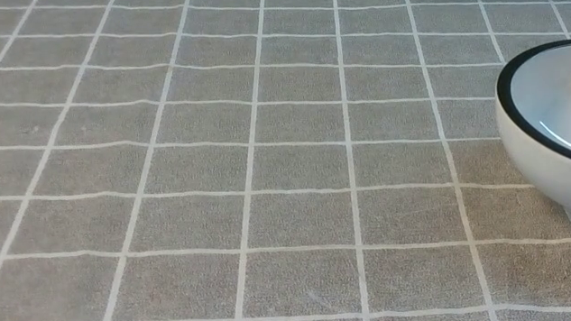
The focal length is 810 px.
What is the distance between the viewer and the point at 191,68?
461 millimetres

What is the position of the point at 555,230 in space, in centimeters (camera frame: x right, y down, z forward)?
(11.5, 3.0, 34.0)

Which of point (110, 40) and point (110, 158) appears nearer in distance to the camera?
point (110, 158)

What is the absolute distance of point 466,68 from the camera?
457mm

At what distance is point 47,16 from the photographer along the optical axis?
1.691ft

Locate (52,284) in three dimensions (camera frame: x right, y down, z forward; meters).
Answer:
(-0.088, 0.047, 0.326)

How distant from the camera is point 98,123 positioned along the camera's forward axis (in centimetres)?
41.8

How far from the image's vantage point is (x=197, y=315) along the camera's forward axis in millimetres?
309

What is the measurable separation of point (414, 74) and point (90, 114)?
0.568 ft

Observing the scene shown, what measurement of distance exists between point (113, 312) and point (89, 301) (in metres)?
0.012

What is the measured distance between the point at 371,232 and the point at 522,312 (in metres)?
0.073

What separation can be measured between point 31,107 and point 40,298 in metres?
0.141

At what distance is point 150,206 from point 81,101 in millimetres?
100

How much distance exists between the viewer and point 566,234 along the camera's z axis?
338mm

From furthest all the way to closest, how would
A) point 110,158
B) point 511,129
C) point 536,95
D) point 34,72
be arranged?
1. point 34,72
2. point 110,158
3. point 536,95
4. point 511,129

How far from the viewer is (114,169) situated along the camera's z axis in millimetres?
385

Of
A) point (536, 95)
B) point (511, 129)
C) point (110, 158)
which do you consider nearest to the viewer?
point (511, 129)

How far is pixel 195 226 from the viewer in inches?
13.82

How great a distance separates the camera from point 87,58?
1.549 ft

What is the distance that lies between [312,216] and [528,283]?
95 millimetres

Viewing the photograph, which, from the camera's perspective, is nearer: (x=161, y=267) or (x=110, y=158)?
(x=161, y=267)

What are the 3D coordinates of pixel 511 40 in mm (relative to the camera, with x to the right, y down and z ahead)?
(138, -74, 484)

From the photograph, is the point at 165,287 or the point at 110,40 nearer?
the point at 165,287
